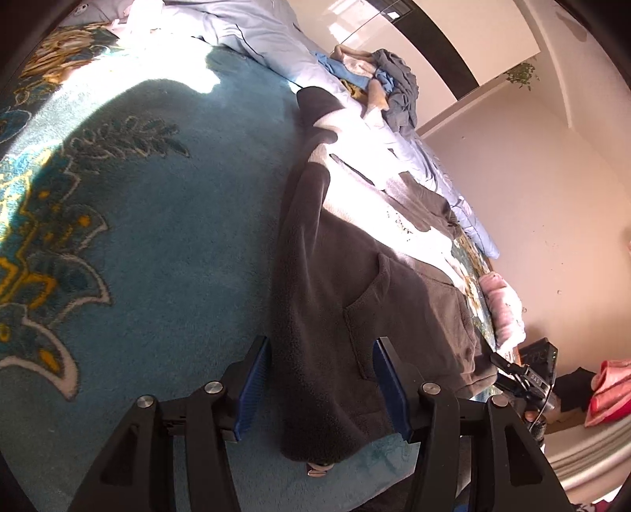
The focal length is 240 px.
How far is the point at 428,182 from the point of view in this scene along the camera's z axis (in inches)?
26.49

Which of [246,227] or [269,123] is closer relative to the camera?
[246,227]

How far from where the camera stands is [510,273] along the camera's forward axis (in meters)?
1.85

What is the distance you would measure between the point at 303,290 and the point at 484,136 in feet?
11.81

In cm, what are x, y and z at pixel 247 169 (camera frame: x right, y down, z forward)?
(-6.2, -9.4, 18.8)

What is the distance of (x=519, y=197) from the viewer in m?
1.85

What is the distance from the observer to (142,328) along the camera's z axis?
0.09 m

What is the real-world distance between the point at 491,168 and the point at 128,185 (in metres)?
3.27

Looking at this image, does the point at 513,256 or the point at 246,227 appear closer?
the point at 246,227

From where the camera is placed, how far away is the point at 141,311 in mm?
91

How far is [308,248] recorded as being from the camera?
0.16 metres

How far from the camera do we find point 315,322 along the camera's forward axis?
5.67 inches

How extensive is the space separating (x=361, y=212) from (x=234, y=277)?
0.17 m

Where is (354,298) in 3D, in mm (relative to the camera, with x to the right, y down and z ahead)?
(27, 16, 185)

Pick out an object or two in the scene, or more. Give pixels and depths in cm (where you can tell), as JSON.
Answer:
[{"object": "teal floral blanket", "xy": [157, 236], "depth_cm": 11.2}, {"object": "light blue quilt", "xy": [256, 36]}]

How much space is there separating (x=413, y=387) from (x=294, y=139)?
0.969 feet

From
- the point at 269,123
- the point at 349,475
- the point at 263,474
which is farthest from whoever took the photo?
the point at 269,123

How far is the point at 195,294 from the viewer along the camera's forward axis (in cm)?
11.6
